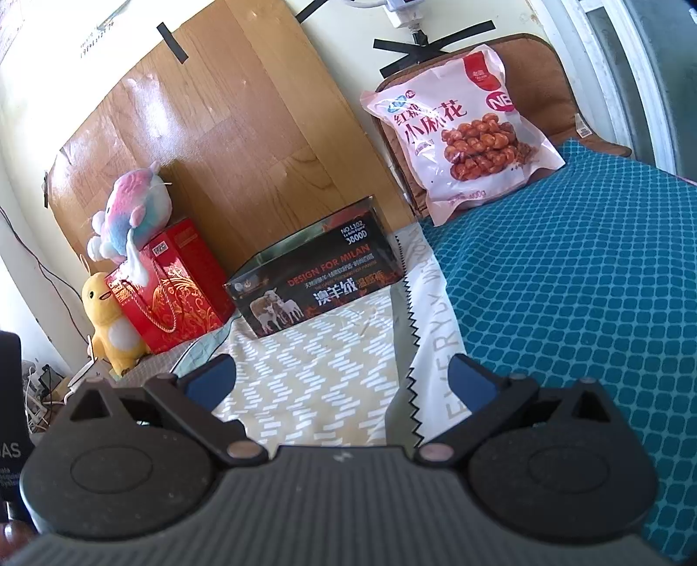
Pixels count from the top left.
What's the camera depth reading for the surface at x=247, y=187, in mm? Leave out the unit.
542
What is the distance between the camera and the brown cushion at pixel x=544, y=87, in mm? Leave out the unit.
408
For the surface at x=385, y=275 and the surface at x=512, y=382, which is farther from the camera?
surface at x=385, y=275
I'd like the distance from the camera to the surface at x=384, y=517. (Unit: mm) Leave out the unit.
40
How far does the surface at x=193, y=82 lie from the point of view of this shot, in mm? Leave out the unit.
457
